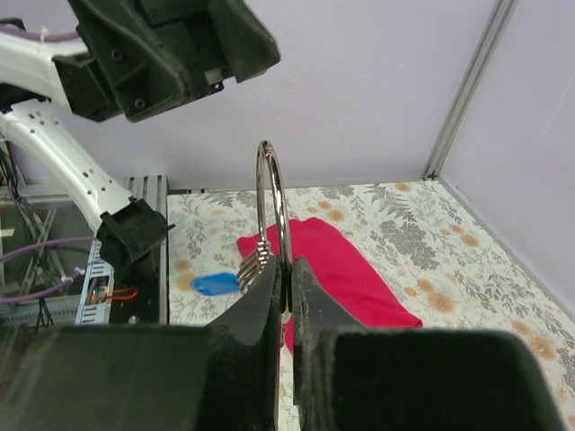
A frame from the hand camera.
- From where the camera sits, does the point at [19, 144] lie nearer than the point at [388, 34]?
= yep
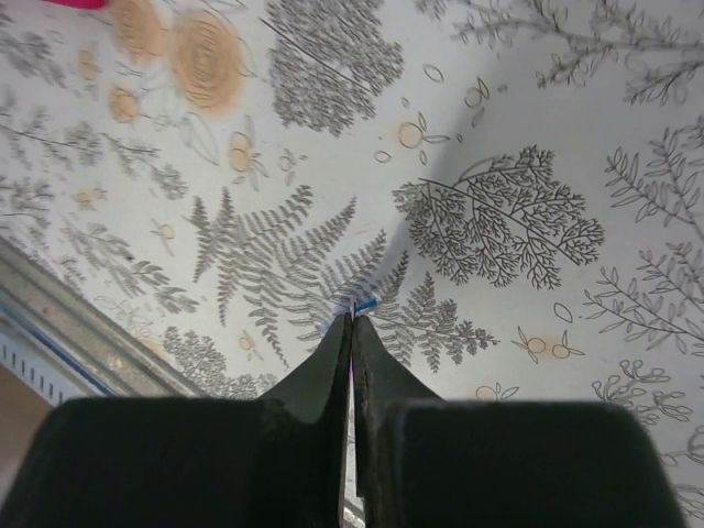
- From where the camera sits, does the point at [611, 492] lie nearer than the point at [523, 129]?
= yep
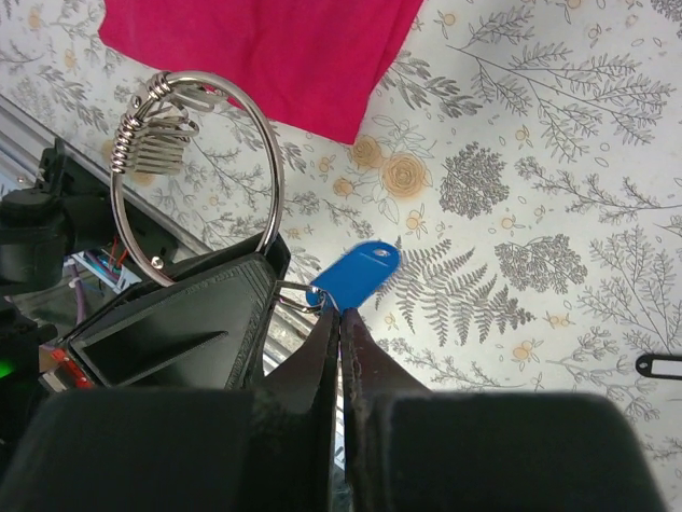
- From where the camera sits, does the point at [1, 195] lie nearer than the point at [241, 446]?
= nope
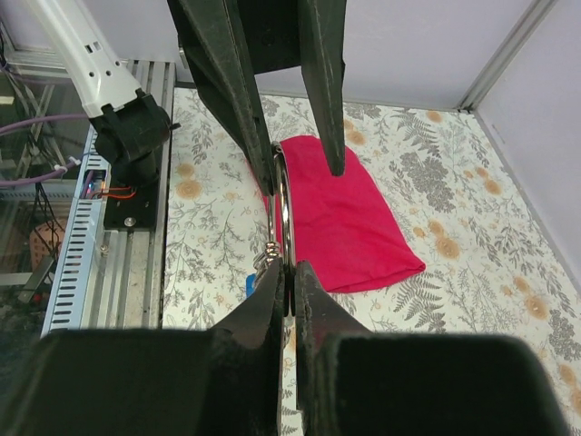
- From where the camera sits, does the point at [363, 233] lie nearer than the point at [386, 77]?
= yep
